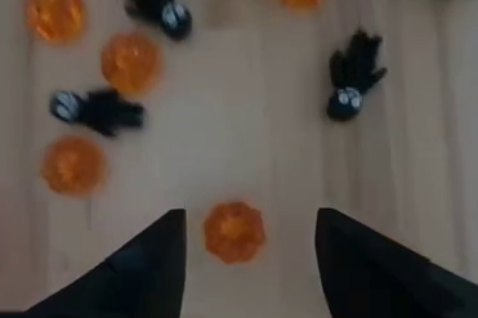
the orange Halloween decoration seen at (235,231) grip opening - 22 mm.
